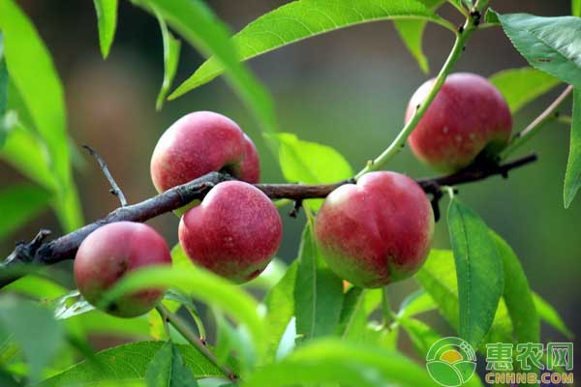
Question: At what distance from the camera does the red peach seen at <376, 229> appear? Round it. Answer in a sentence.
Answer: Measured from the camera, the red peach seen at <376, 229> is 71 cm away.

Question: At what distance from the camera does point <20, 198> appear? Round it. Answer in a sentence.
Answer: Measured from the camera, point <20, 198> is 53 cm away.

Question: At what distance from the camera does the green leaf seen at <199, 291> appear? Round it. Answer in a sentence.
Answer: Measured from the camera, the green leaf seen at <199, 291> is 50 cm away.

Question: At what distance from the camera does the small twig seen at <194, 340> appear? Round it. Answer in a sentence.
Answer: Measured from the camera, the small twig seen at <194, 340> is 68 cm away.

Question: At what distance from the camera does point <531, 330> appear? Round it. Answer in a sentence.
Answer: Measured from the camera, point <531, 330> is 78 cm away.

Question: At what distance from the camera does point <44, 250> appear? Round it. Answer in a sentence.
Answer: Measured from the camera, point <44, 250> is 63 cm away.

